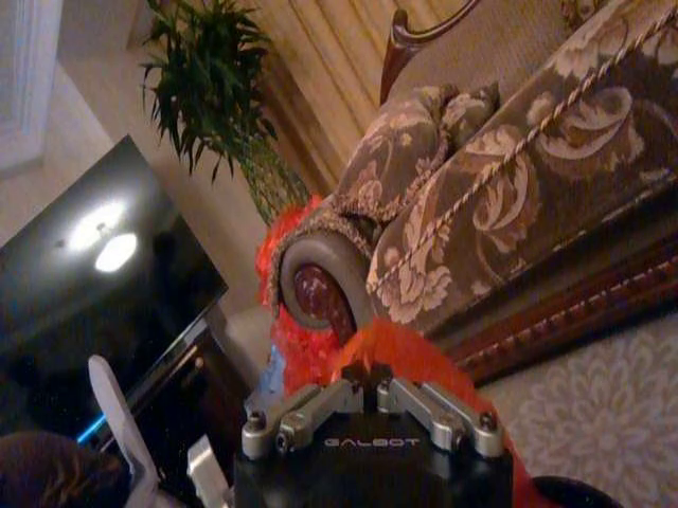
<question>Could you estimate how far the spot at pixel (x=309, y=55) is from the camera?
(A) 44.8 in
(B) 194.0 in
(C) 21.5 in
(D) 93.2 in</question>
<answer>D</answer>
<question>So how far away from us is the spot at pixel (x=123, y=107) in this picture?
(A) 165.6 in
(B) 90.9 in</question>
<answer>B</answer>
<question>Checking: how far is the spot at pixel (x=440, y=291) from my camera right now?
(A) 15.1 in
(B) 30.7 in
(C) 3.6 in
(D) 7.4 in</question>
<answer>B</answer>
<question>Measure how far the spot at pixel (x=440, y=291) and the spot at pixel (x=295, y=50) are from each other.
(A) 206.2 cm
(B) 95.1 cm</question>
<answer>A</answer>
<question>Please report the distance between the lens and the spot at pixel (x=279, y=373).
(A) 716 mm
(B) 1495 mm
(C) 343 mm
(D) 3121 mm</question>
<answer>B</answer>
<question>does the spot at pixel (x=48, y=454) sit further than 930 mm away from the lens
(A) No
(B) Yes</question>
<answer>B</answer>
